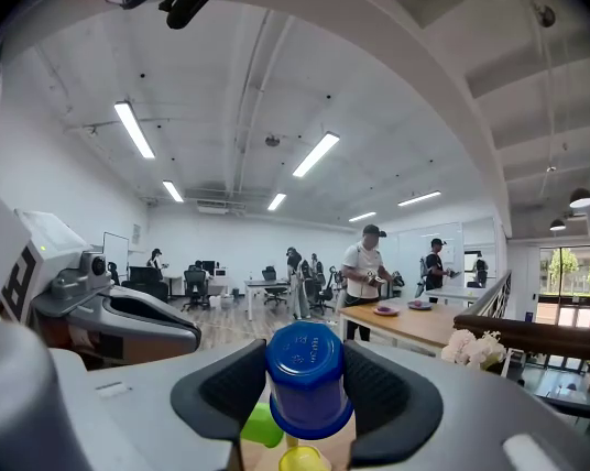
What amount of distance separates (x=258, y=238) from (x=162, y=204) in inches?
133.42

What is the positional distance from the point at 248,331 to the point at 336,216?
202.24 inches

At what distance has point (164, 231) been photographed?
4564 mm

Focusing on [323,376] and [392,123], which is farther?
[392,123]

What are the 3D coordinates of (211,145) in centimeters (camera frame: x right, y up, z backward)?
(-164.9, 181.4, -301.4)

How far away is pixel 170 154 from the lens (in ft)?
9.776

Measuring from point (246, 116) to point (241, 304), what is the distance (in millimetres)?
4424

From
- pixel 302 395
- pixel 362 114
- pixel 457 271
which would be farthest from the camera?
pixel 457 271

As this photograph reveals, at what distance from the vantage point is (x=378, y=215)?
5894 mm

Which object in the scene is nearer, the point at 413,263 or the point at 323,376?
the point at 323,376

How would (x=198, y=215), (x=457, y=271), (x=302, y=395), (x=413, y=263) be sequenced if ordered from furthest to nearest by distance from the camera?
1. (x=198, y=215)
2. (x=413, y=263)
3. (x=457, y=271)
4. (x=302, y=395)

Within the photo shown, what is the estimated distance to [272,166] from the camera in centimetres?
403.8

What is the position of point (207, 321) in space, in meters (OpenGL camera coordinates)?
(-1.787, -1.682, -2.864)

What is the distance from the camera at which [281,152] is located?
3.517 meters

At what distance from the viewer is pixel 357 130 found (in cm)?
283.0

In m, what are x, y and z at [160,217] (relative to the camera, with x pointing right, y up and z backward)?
(-4.298, 0.690, -4.585)

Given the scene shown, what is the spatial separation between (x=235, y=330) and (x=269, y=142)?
9.954 feet

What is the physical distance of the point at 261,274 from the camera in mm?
5288

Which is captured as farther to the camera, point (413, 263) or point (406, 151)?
point (413, 263)

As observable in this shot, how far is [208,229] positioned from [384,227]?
19.785 feet

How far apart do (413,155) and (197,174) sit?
5.208 m

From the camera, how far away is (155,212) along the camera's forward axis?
14.950ft

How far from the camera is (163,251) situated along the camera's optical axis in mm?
4445
